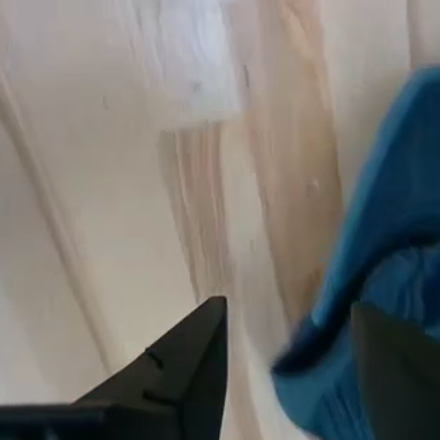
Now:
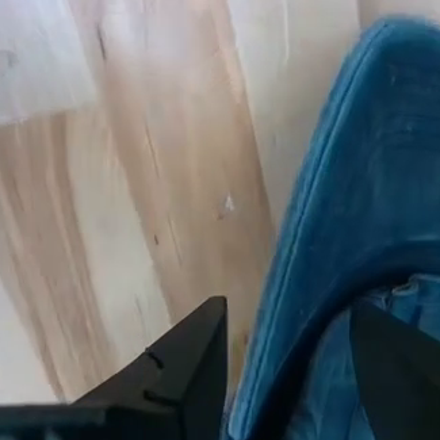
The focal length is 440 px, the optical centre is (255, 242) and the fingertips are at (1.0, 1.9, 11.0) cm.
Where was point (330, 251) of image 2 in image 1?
[380, 220]
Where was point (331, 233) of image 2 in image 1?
[381, 209]
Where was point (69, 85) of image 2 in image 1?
[225, 105]
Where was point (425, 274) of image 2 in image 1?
out of view
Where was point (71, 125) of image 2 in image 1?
[223, 130]
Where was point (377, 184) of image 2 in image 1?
[417, 172]
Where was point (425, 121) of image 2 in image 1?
out of view
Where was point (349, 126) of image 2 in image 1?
[399, 138]
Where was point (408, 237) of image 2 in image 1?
[437, 212]
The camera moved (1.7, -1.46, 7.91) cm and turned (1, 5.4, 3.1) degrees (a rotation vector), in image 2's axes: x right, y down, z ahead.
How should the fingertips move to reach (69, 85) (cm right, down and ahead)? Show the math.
In image 1: (225, 105)
Lens distortion: small
With the camera's turn undone = (225, 105) rotated by (-1, -5.4, -3.1) degrees = (176, 115)
Shift in x = 176 - 69 = 107 px
Pixels from centre = 176 - 255 = -79 px
Depth = (focal length * move right - pixels from centre * move ahead) / shift = (440 * 1.7 - (-79) * 7.91) / 107 = (748 - (-624.89)) / 107 = 1372.89 / 107 = 12.8 cm
Right of the camera = (x - centre x) * depth / focal length = (69 - 255) * 12.8 / 440 = -5.4 cm
Down from the camera = (y - centre y) * depth / focal length = (85 - 242) * 12.8 / 440 = -4.6 cm
From the fingertips = (right, down, depth) - fingertips = (-5.4, -4.6, 12.8) - (1.0, 1.9, 11.0) = (-6.4, -6.5, 1.8) cm
Is that point where the fingertips would close? no
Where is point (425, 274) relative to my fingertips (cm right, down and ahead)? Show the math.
In image 1: out of view, so can't triangulate
Depth ~ 17.1 cm
Right of the camera = (x - centre x) * depth / focal length = (425 - 255) * 17.1 / 440 = 6.6 cm
Down from the camera = (y - centre y) * depth / focal length = (274 - 242) * 17.1 / 440 = 1.2 cm
From the fingertips = (right, down, depth) - fingertips = (6.6, 1.2, 17.1) - (1.0, 1.9, 11.0) = (5.6, -0.7, 6.1) cm
Is that point where the fingertips would close? no
